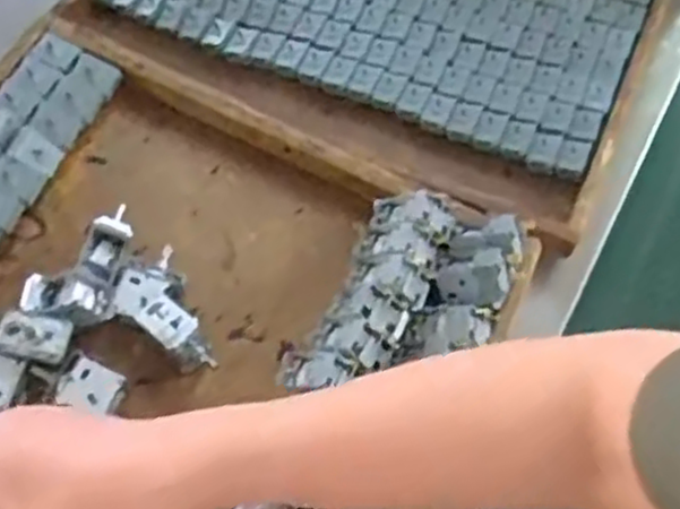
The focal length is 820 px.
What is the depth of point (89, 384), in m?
0.479
